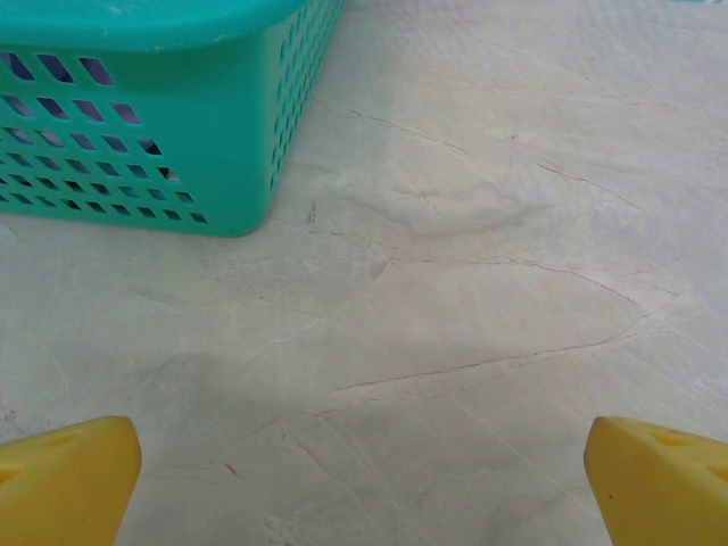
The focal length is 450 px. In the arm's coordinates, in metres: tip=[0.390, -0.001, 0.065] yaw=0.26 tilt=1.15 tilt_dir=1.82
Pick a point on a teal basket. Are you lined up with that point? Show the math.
Teal basket: at (150, 114)
Spot straight below the gripper: (358, 499)
Error right in the picture: about -0.057 m
Error up in the picture: about 0.078 m
Picture right, in the arm's axes = (cos(yaw), sin(yaw)) = (cos(0.26), sin(0.26)) = (0.966, 0.257)
Picture up, in the arm's axes = (-sin(yaw), cos(yaw)) = (-0.257, 0.966)
Move = error right * picture right + error up * picture up = -0.057 * (0.966, 0.257) + 0.078 * (-0.257, 0.966) = (-0.075, 0.061) m
Target = tip + move = (0.390, -0.001) + (-0.075, 0.061) = (0.315, 0.060) m
Distance to move = sqrt((-0.075)^2 + 0.061^2) = 0.097 m
Lined up (within 0.02 m)? 0.097 >= 0.02, so no
